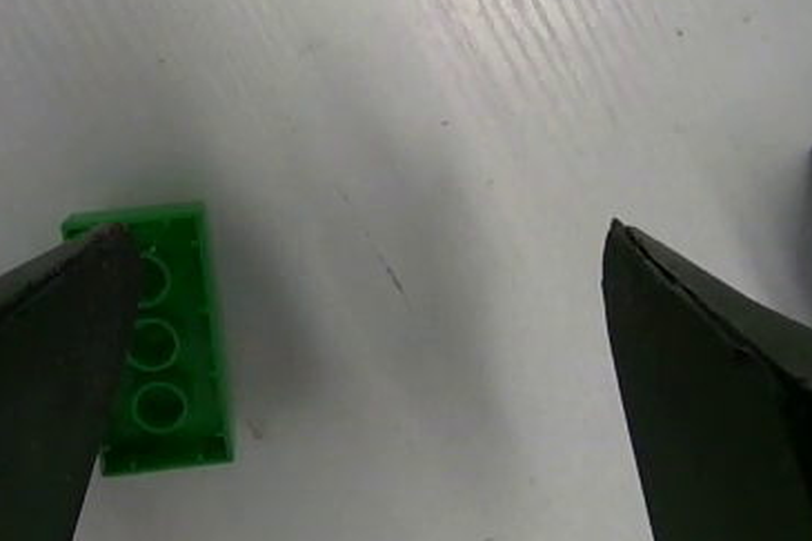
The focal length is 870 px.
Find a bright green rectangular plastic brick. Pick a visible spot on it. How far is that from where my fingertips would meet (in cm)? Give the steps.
Where the fingertips would meet: pixel (368, 243), depth ≈ 14.9 cm
Bright green rectangular plastic brick: pixel (170, 421), depth ≈ 20.9 cm
Forward = object depth - fingertip depth = 20.9 - 14.9 = 6.0 cm
Right of the fingertips ≈ -5.0 cm
Down from the fingertips ≈ 5.0 cm
Distance = √(forward² + right² + down²) = √(6.0² + (-5.0)² + 5.0²) = 9.3 cm
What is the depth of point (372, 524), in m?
0.234
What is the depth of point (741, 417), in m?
0.090
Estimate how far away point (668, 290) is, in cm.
11.4
